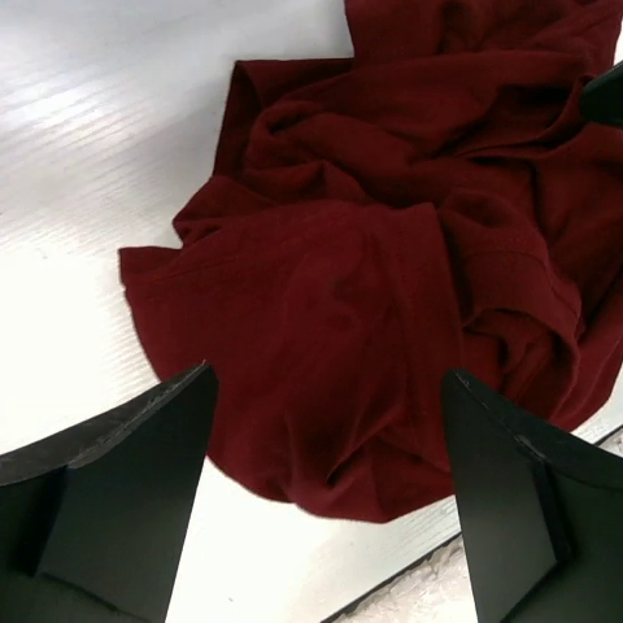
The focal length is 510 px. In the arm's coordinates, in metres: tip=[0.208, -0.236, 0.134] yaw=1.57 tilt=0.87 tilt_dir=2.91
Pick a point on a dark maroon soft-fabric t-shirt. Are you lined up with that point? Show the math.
Dark maroon soft-fabric t-shirt: at (414, 213)
Where the gripper would land, going straight down: (301, 360)
Gap right in the picture ≈ 0.041 m
Gap up in the picture ≈ 0.054 m
Picture right, in the arm's axes = (cos(yaw), sin(yaw)) = (cos(1.57), sin(1.57)) = (0.001, 1.000)
Picture up, in the arm's axes = (-sin(yaw), cos(yaw)) = (-1.000, 0.001)
Move = gap right * picture right + gap up * picture up = 0.041 * (0.001, 1.000) + 0.054 * (-1.000, 0.001) = (-0.054, 0.041) m
Goal = tip + move = (0.208, -0.236) + (-0.054, 0.041) = (0.154, -0.195) m
Distance to move = sqrt((-0.054)^2 + 0.041^2) = 0.068 m
Lined up (within 0.02 m)? 0.068 >= 0.02, so no
